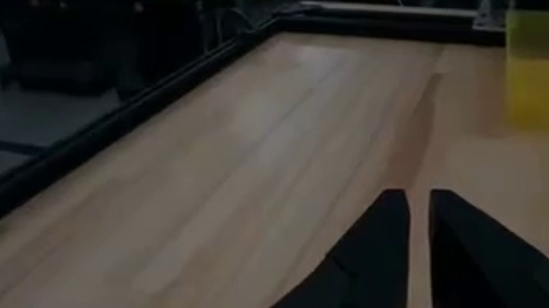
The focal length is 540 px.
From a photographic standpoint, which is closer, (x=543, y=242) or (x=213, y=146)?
(x=543, y=242)

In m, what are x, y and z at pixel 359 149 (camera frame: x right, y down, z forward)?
(0.074, -0.004, 0.464)

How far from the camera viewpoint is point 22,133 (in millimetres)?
2646

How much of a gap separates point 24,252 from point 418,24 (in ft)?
1.837

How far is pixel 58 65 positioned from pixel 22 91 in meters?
0.240

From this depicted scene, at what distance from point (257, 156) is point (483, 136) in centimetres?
20.2

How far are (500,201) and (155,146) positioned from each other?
303mm

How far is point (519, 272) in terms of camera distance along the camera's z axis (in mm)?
66

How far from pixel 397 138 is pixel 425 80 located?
0.146 m

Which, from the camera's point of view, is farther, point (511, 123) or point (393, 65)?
point (393, 65)

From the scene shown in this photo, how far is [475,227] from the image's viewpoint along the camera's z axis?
82 millimetres

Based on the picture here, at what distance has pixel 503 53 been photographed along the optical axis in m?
0.648

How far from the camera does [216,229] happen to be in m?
0.387

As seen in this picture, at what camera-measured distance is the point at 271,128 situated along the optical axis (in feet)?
1.695

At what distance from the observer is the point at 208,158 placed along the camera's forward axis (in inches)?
18.84

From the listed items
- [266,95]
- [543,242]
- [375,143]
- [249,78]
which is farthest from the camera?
[249,78]

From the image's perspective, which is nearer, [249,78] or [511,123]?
[511,123]

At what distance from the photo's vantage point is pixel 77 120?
272.7 cm

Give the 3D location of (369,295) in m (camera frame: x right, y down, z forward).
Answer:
(0.011, 0.017, 0.064)

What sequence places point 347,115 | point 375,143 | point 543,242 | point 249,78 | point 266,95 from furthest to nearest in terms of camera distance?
point 249,78 > point 266,95 > point 347,115 > point 375,143 > point 543,242

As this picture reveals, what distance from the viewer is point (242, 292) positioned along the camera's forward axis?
1.079 ft

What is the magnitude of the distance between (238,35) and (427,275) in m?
0.515

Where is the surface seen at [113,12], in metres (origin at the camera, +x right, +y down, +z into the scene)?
(-0.773, -0.699, 2.775)
